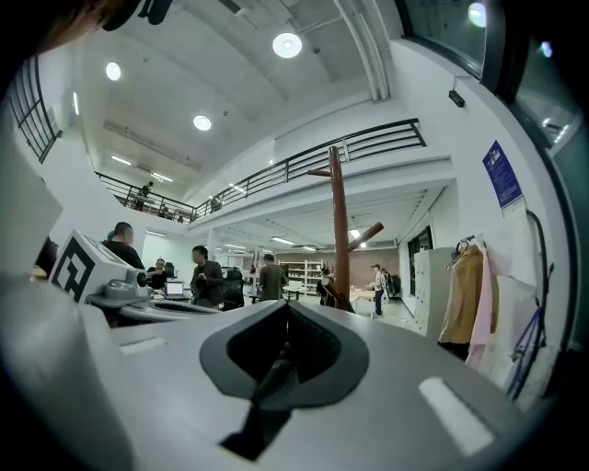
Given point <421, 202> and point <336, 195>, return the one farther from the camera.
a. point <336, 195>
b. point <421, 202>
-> b. point <421, 202>
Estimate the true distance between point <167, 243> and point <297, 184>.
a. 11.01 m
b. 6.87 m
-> b. 6.87 m
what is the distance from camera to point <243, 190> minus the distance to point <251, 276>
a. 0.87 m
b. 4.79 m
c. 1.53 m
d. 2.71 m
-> a. 0.87 m
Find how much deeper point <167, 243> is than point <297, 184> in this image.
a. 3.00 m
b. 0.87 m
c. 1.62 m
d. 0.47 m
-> a. 3.00 m
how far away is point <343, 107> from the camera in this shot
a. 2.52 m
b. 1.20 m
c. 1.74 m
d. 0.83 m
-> a. 2.52 m
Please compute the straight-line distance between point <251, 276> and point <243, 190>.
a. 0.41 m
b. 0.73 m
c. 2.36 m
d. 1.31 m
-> c. 2.36 m
